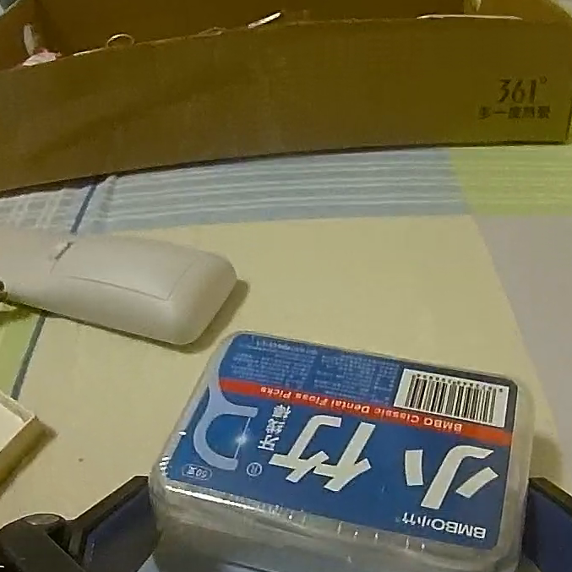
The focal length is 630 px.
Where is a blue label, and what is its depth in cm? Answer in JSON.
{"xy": [376, 442], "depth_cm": 12.7}
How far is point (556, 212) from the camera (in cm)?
25.8
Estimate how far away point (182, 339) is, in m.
0.204
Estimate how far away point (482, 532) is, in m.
0.111
